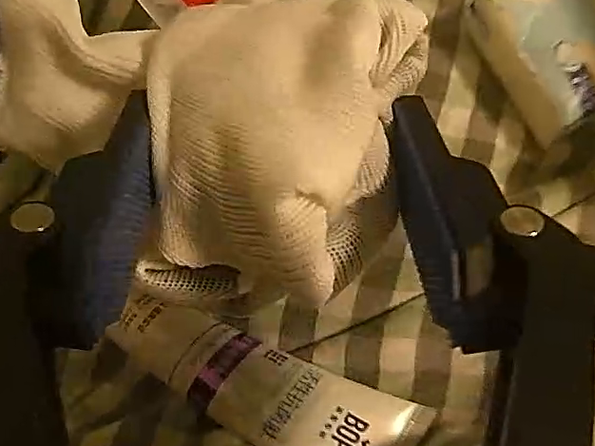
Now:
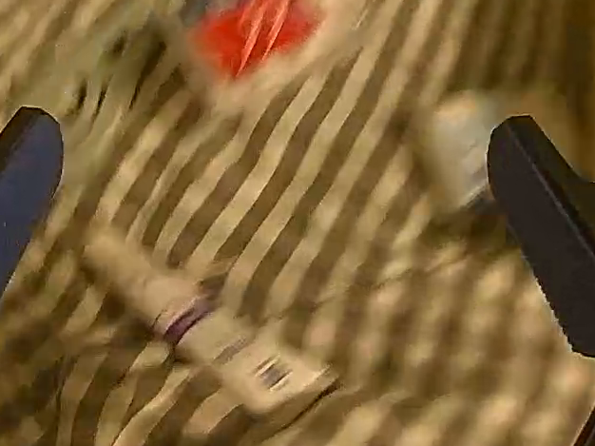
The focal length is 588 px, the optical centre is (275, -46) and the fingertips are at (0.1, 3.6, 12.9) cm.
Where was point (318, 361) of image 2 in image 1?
[402, 401]
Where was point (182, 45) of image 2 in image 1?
out of view
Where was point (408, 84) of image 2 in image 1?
out of view
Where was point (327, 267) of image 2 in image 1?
[391, 257]
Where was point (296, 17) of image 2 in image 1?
out of view
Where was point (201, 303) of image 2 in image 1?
[233, 340]
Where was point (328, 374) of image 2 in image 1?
[419, 416]
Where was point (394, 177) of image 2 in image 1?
[459, 104]
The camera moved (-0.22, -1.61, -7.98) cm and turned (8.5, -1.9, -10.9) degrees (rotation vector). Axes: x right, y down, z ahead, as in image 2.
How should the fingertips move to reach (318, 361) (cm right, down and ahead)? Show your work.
Match in image 1: (402, 401)
Lens distortion: noticeable, but triangulation still works here
Without the rotation = (402, 401) rotated by (-8.5, 1.9, 10.9) degrees = (333, 582)
Disparity in y = 582 - 361 = 221 px
Pixels from centre = 582 - (-46) = 628 px
Depth = (focal length * move down - pixels from centre * move ahead) / disparity = (588 * (-1.61) - 628 * (-7.98)) / 221 = (-946.68 - (-5011.44)) / 221 = 4064.76 / 221 = 18.4 cm
Right of the camera ~ 1.7 cm
Down from the camera ~ 15.5 cm
From the fingertips = (right, down, depth) - fingertips = (1.7, 15.5, 18.4) - (0.1, 3.6, 12.9) = (1.6, 11.9, 5.5) cm
Is that point where the fingertips would close? no
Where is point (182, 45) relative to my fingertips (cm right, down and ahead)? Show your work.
Match in image 1: out of view, so can't triangulate
Estimated depth ~ 24.6 cm
Right of the camera = (x - centre x) * depth / focal length = (182 - 275) * 24.6 / 588 = -3.9 cm
Down from the camera = (y - centre y) * depth / focal length = (45 - (-46)) * 24.6 / 588 = 3.8 cm
From the fingertips = (right, down, depth) - fingertips = (-3.9, 3.8, 24.6) - (0.1, 3.6, 12.9) = (-4.0, 0.2, 11.7) cm
Is that point where the fingertips would close? no
